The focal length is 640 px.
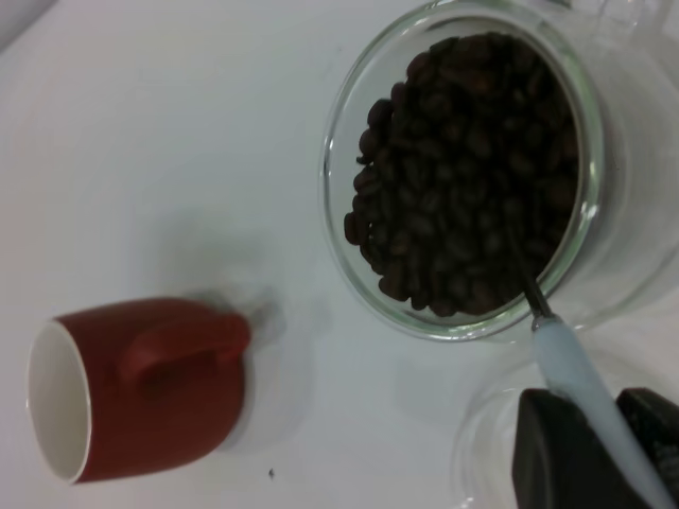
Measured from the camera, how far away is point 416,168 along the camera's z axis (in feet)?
0.573

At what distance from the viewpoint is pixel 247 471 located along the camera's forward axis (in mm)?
358

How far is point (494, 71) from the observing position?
17.3cm

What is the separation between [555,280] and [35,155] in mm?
497

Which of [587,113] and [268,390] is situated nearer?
[587,113]

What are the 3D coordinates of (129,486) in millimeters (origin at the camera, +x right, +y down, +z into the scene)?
(-141, 157, 451)

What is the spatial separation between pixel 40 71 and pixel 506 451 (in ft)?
1.534

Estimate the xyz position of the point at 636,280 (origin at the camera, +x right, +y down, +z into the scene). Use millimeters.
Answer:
(98, 7, 211)

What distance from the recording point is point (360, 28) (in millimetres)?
286

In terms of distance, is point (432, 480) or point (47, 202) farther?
point (47, 202)

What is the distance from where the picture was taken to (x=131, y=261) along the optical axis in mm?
436

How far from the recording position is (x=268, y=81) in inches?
12.98

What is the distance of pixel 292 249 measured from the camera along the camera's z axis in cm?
32.3

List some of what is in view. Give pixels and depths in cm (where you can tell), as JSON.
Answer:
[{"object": "coffee cup", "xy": [467, 171], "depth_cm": 16.6}, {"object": "blue spoon", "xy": [585, 371]}, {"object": "red cup", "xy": [148, 392], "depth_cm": 30.6}]

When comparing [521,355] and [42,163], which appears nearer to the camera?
[521,355]

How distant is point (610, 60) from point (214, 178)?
0.221m

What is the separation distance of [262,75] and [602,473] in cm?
28.1

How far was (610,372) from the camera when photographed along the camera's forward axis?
21.7 cm
